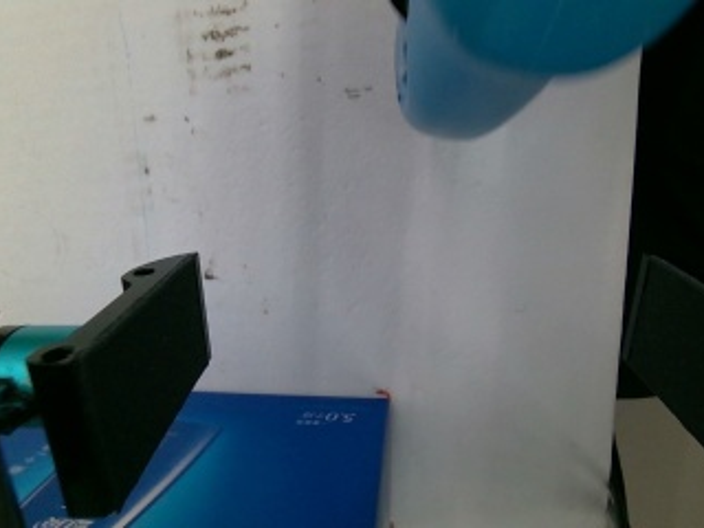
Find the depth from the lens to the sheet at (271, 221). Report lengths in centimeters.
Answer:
about 29.6 cm
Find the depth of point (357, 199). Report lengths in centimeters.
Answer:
about 28.7 cm
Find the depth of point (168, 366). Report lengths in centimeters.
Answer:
about 8.9 cm
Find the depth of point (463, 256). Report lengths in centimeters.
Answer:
about 28.4 cm
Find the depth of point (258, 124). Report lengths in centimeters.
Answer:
about 28.7 cm
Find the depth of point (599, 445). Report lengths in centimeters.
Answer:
about 29.3 cm
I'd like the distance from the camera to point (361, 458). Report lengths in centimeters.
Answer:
about 24.1 cm
